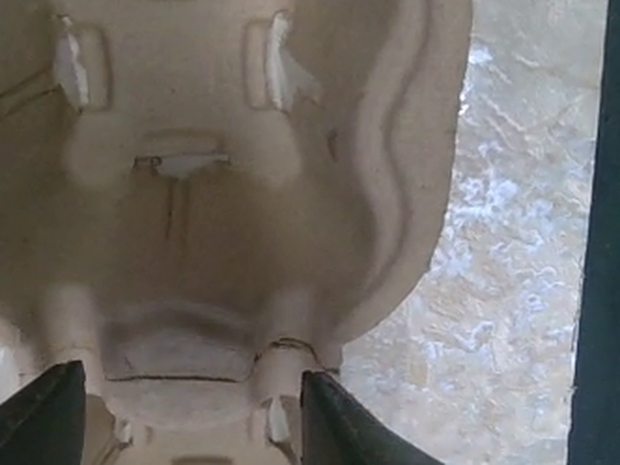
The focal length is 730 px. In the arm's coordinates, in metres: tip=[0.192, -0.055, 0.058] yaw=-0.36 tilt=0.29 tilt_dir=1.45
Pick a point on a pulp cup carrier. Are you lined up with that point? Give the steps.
Pulp cup carrier: pixel (155, 169)
Spot straight below the gripper: (194, 373)
Gap right in the picture ≈ -0.014 m
Gap up in the picture ≈ 0.025 m
Picture right, in the arm's axes = (cos(yaw), sin(yaw)) = (cos(-0.36), sin(-0.36)) = (0.936, -0.352)
Picture up, in the arm's axes = (-sin(yaw), cos(yaw)) = (0.352, 0.936)
Move = gap right × picture right + gap up × picture up = -0.014 × (0.936, -0.352) + 0.025 × (0.352, 0.936) = (-0.004, 0.028) m
Target = tip + move = (0.192, -0.055) + (-0.004, 0.028) = (0.188, -0.027) m
Length of the move = √((-0.004)² + 0.028²) = 0.028 m
Lined up (within 0.02 m)? 0.028 ≥ 0.02, so no
